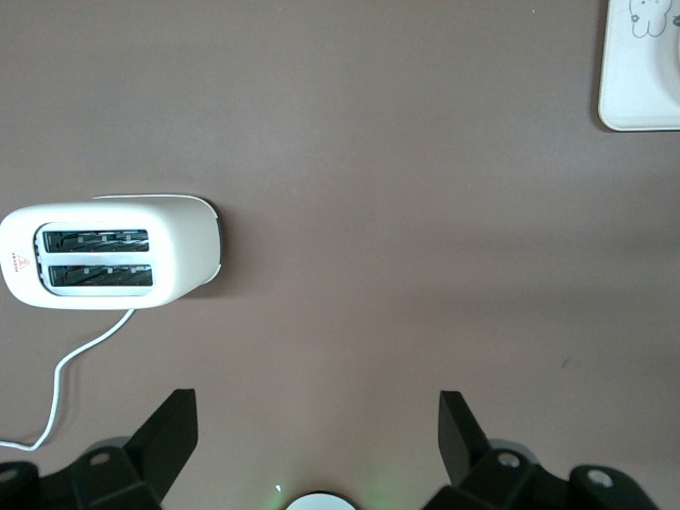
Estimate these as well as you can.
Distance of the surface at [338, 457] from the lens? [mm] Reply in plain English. Roughly 687 millimetres from the viewpoint.
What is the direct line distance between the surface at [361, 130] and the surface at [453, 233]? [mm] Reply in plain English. 201 millimetres or so.
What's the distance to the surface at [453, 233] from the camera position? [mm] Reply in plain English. I'd say 609 millimetres.
